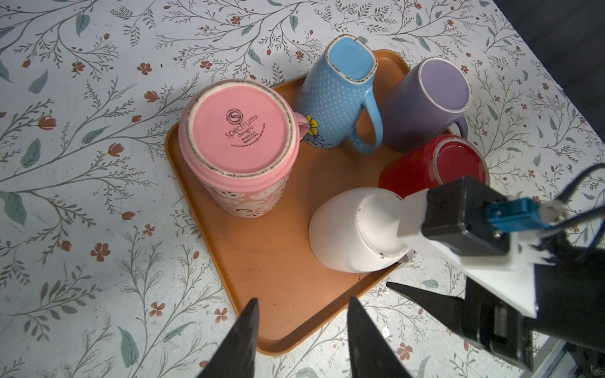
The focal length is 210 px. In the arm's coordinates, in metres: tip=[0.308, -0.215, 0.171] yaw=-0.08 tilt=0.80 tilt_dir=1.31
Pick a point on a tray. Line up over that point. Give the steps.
Tray: pixel (274, 271)
Going straight down, the gripper lands at: (276, 282)
Gap right in the image: about -0.002 m
Gap up in the image: about 0.012 m
Image right, in the arm's axes = (cos(yaw), sin(yaw)) = (cos(-0.08), sin(-0.08)) = (0.997, -0.080)
Image up, in the arm's axes = (-sin(yaw), cos(yaw)) = (0.080, 0.997)
Move = gap right * image right + gap up * image up = -0.002 * (0.997, -0.080) + 0.012 * (0.080, 0.997) = (-0.001, 0.012) m
Target = tip + move = (0.308, -0.215) + (-0.001, 0.012) = (0.307, -0.203) m
Distance to move = sqrt((-0.001)^2 + 0.012^2) = 0.012 m
Lined up already (within 0.02 m)? 0.012 < 0.02, so yes
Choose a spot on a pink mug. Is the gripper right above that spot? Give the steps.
Pink mug: pixel (242, 131)
Going straight down, the gripper lands at: (276, 282)
Gap right in the image: about -0.036 m
Gap up in the image: about 0.105 m
Image right, in the arm's axes = (cos(yaw), sin(yaw)) = (cos(-0.08), sin(-0.08)) = (0.997, -0.080)
Image up, in the arm's axes = (-sin(yaw), cos(yaw)) = (0.080, 0.997)
Move = gap right * image right + gap up * image up = -0.036 * (0.997, -0.080) + 0.105 * (0.080, 0.997) = (-0.027, 0.108) m
Target = tip + move = (0.308, -0.215) + (-0.027, 0.108) = (0.281, -0.107) m
Distance to move = sqrt((-0.027)^2 + 0.108^2) = 0.111 m
Lined up (within 0.02 m)? 0.111 >= 0.02, so no
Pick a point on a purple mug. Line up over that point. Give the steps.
Purple mug: pixel (427, 103)
Going straight down, the gripper lands at: (276, 282)
Gap right in the image: about 0.159 m
Gap up in the image: about 0.178 m
Image right, in the arm's axes = (cos(yaw), sin(yaw)) = (cos(-0.08), sin(-0.08)) = (0.997, -0.080)
Image up, in the arm's axes = (-sin(yaw), cos(yaw)) = (0.080, 0.997)
Move = gap right * image right + gap up * image up = 0.159 * (0.997, -0.080) + 0.178 * (0.080, 0.997) = (0.173, 0.165) m
Target = tip + move = (0.308, -0.215) + (0.173, 0.165) = (0.481, -0.050) m
Distance to move = sqrt(0.173^2 + 0.165^2) = 0.239 m
Lined up already (within 0.02 m)? 0.239 >= 0.02, so no
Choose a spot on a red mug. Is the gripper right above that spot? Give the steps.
Red mug: pixel (446, 159)
Going straight down, the gripper lands at: (276, 282)
Gap right in the image: about 0.170 m
Gap up in the image: about 0.115 m
Image right, in the arm's axes = (cos(yaw), sin(yaw)) = (cos(-0.08), sin(-0.08)) = (0.997, -0.080)
Image up, in the arm's axes = (-sin(yaw), cos(yaw)) = (0.080, 0.997)
Move = gap right * image right + gap up * image up = 0.170 * (0.997, -0.080) + 0.115 * (0.080, 0.997) = (0.179, 0.101) m
Target = tip + move = (0.308, -0.215) + (0.179, 0.101) = (0.487, -0.114) m
Distance to move = sqrt(0.179^2 + 0.101^2) = 0.206 m
Lined up (within 0.02 m)? 0.206 >= 0.02, so no
